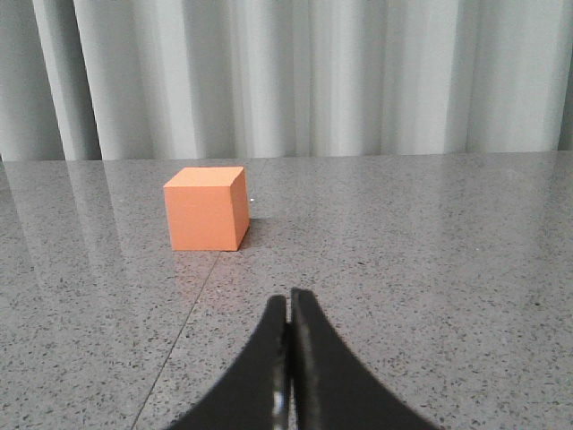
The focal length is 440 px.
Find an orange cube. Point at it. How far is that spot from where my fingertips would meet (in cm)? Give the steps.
Where the fingertips would meet: pixel (294, 325), depth ≈ 11.7 cm
Orange cube: pixel (206, 197), depth ≈ 38.4 cm
Ahead = object depth − fingertip depth = 38.4 − 11.7 = 26.7 cm
Right of the fingertips ≈ -7.0 cm
Down from the fingertips ≈ -3.8 cm
Total distance = √(ahead² + right² + down²) = √(26.7² + (-7.0)² + (-3.8)²) = 27.9 cm
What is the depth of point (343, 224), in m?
0.44
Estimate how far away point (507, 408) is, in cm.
22.1
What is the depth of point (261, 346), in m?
0.09
